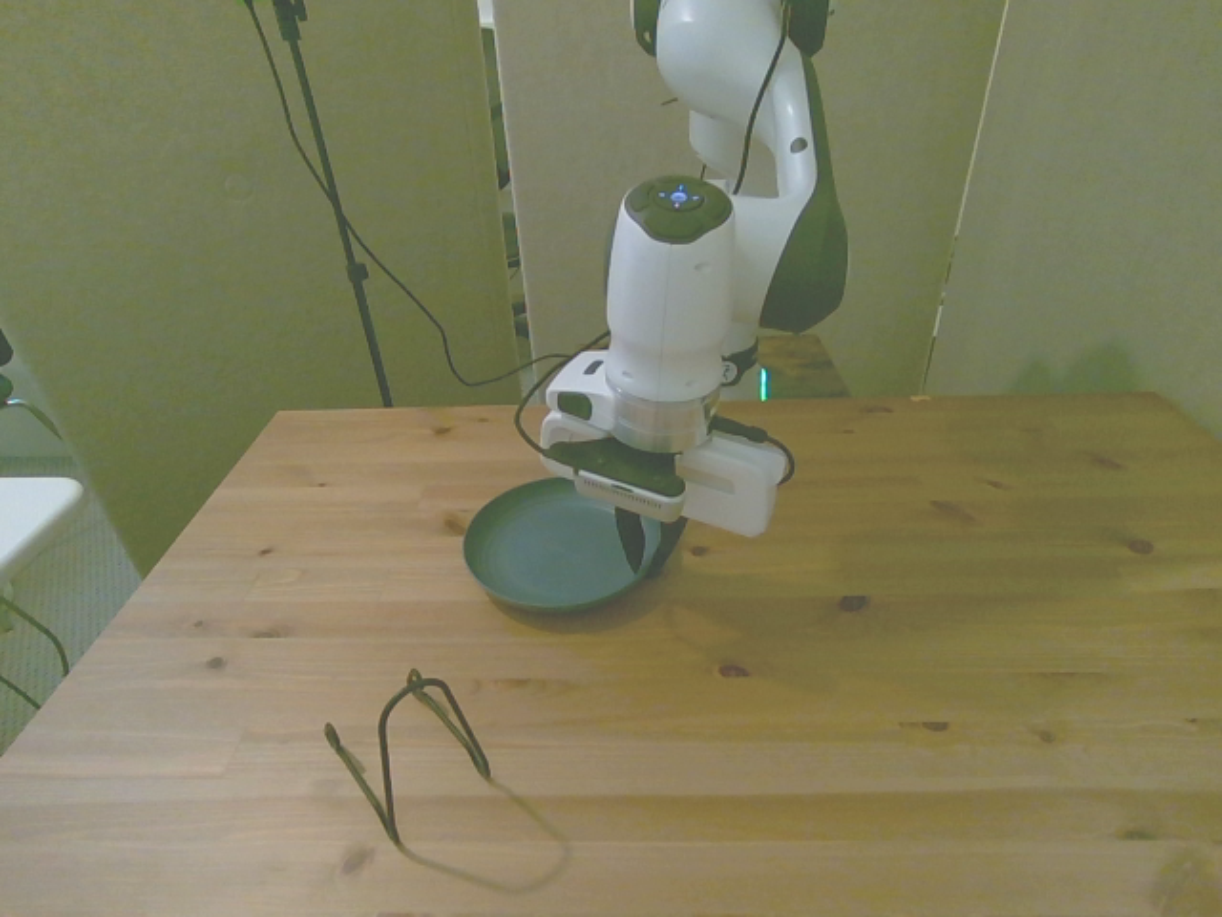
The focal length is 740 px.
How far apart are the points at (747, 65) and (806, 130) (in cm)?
8.0
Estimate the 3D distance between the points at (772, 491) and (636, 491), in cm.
11.1
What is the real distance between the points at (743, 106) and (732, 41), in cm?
5.1
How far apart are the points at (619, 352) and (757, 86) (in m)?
0.276
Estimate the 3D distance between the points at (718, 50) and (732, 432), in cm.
32.4
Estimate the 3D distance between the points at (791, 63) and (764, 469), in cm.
33.7
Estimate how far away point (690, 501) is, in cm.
59.2
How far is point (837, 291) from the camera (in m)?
0.544
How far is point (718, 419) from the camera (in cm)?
55.4
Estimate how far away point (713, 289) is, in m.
0.470
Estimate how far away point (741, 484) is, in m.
0.560
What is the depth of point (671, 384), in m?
0.511
